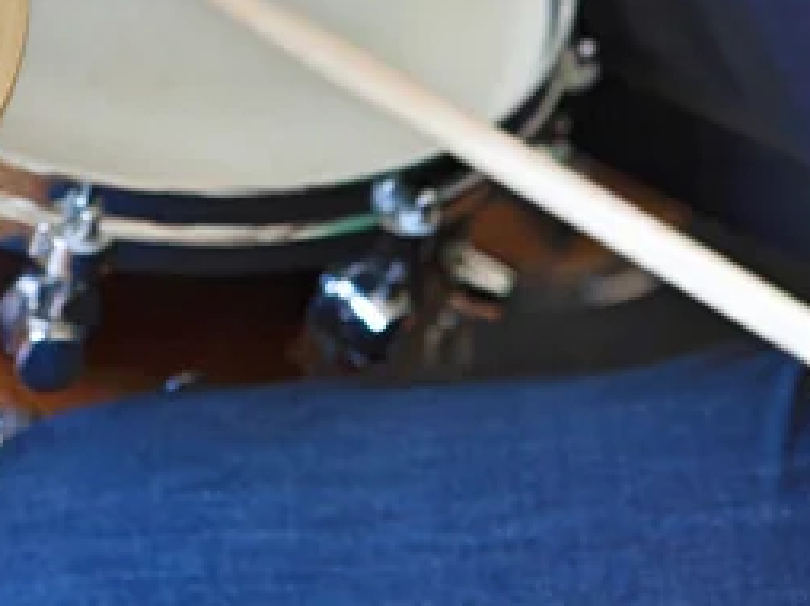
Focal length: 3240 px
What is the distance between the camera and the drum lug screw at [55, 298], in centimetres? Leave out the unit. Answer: 109.2
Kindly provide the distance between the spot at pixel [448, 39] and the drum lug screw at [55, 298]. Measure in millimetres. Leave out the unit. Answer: 218
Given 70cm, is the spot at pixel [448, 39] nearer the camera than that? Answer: no
